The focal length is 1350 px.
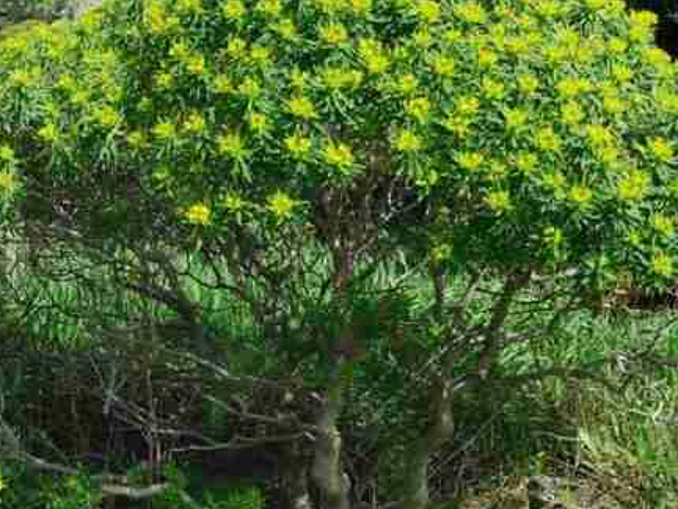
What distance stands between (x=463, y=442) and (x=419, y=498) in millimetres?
656

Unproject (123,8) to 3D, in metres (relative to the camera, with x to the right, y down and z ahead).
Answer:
(-0.76, -0.86, 4.67)

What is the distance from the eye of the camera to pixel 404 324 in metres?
4.96

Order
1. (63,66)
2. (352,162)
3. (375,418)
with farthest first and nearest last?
(375,418)
(63,66)
(352,162)

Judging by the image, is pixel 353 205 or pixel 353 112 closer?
pixel 353 112

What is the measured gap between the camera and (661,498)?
203 inches

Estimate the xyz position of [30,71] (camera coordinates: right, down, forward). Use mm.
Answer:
(-1025, -608, 4420)

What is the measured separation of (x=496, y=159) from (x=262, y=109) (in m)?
0.67

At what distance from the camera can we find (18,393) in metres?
5.36

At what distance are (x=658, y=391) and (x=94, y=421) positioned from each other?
7.69 ft

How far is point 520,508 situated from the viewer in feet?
17.5

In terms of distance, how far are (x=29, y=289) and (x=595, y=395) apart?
2669 millimetres

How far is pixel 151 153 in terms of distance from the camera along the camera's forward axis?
3983 millimetres

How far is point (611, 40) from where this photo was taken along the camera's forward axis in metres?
4.37

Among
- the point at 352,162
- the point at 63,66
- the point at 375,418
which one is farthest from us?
the point at 375,418

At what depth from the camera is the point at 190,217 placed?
3.81 m

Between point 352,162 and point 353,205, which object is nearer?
point 352,162

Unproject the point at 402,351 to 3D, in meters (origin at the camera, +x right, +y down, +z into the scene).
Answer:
(0.24, 0.37, 5.17)

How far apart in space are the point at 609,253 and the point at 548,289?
165 cm

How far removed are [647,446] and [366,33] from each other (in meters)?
2.17

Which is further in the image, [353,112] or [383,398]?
[383,398]

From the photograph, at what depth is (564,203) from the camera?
147 inches

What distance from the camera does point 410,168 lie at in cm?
373
